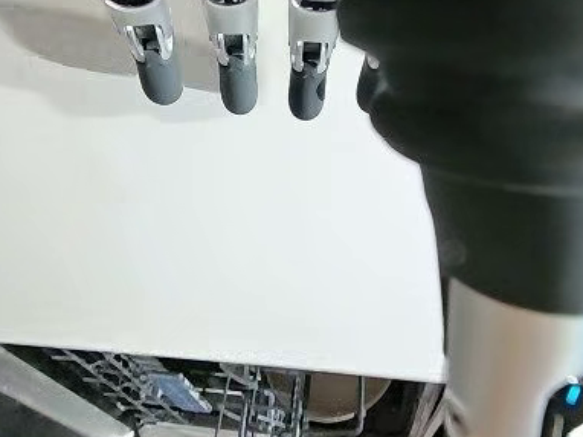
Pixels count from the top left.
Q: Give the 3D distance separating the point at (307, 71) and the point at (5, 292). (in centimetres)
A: Close to 29.5 centimeters.
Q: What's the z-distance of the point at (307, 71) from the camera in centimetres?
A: That's 16.3 centimeters.
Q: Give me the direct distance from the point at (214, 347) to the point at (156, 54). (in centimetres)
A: It comes to 27.1 centimeters.
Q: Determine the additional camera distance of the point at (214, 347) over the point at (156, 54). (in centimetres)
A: Looks like 22.4 centimeters.
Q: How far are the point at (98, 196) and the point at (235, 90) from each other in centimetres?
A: About 11.5 centimeters, straight-line.
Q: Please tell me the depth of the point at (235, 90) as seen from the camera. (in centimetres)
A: Looks like 17.0 centimeters.
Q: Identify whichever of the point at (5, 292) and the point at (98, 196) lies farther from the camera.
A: The point at (5, 292).
